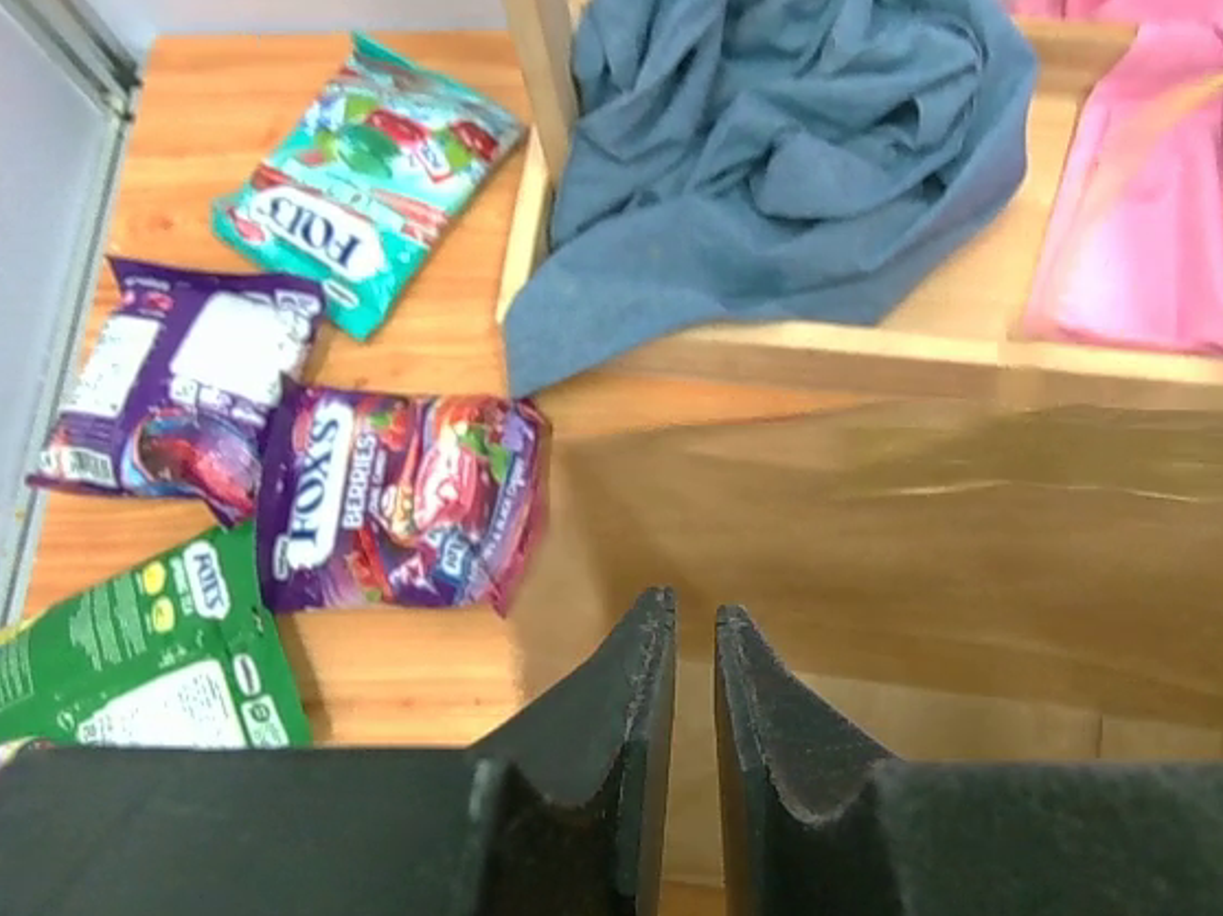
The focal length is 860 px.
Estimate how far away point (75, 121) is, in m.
0.585
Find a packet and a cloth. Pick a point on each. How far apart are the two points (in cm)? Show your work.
Packet: pixel (347, 207), depth: about 51.4 cm
Cloth: pixel (796, 141), depth: about 43.9 cm
Offset across the image: about 26.3 cm
Depth offset = 51.4 - 43.9 = 7.5 cm
Straight-line distance = sqrt(offset across the image^2 + depth offset^2) = sqrt(26.3^2 + 7.5^2) = 27.3 cm
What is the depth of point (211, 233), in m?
0.543
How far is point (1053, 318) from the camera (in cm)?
49.0
